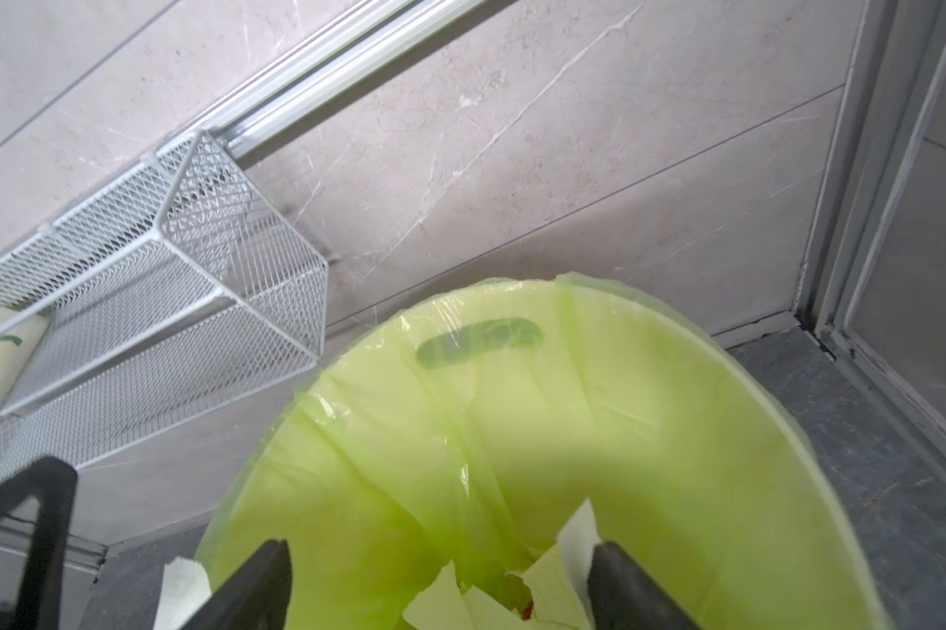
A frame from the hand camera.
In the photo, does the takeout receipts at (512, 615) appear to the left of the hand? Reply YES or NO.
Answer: NO
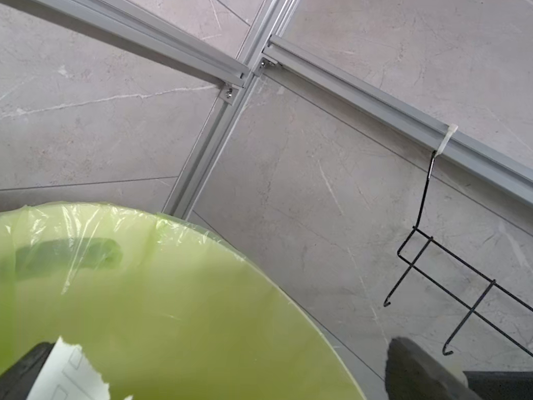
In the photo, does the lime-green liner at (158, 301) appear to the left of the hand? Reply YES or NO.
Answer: YES
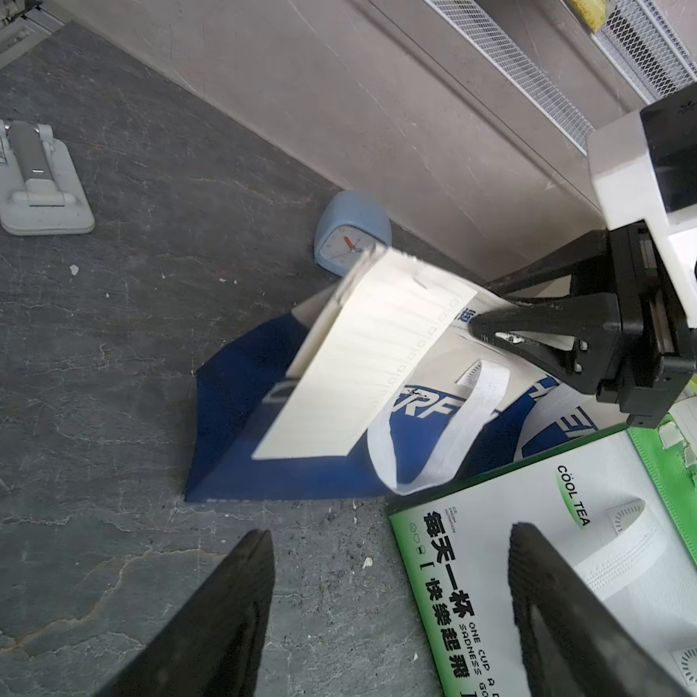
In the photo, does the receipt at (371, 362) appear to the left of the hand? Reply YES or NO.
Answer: YES
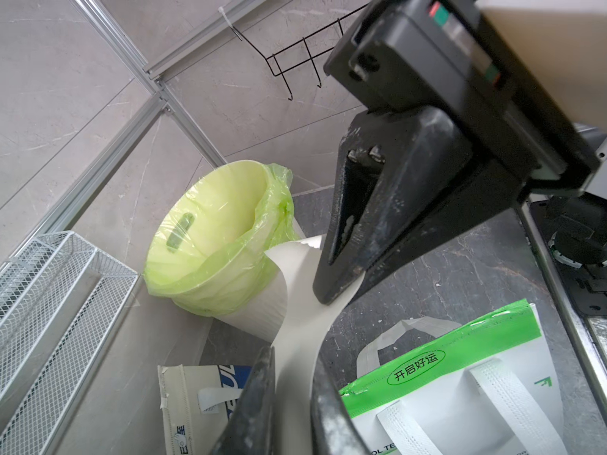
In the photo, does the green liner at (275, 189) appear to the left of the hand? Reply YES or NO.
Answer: YES
